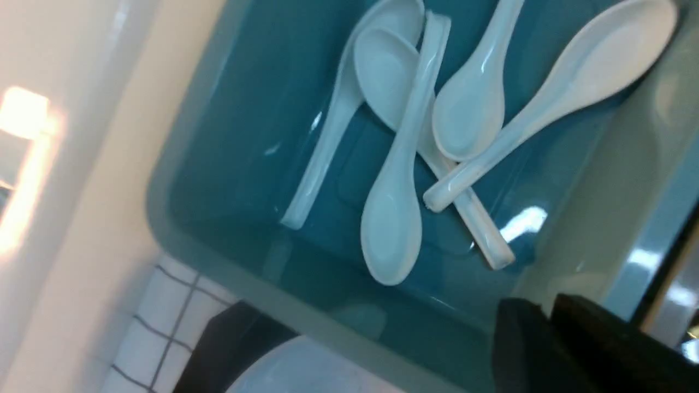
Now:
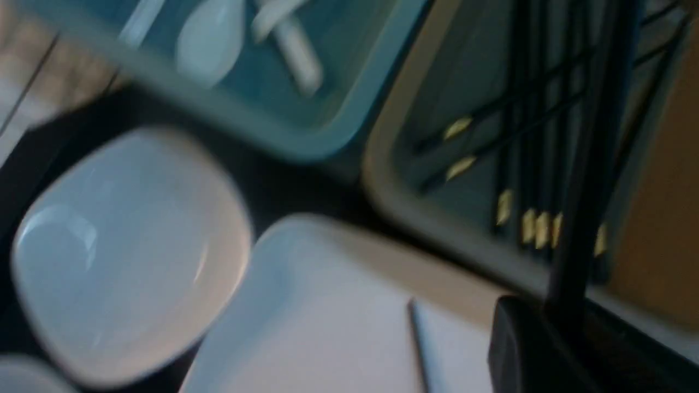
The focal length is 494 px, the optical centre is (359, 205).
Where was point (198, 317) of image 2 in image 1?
out of view
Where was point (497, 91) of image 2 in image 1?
out of view
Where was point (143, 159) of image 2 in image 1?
[312, 372]
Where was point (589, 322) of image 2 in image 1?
on the gripper
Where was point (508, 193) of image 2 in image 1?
out of view
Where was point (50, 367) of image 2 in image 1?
out of view
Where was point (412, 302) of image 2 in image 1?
out of view
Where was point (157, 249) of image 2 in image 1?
out of view
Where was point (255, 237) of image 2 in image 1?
out of view
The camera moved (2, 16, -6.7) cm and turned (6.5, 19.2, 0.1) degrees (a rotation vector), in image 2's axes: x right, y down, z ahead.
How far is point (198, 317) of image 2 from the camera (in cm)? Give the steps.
Match in image 1: out of view, so can't triangulate
Depth by eye ≈ 29.2 cm
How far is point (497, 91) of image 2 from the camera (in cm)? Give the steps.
Match in image 1: out of view, so can't triangulate
Depth by eye ≈ 36.5 cm
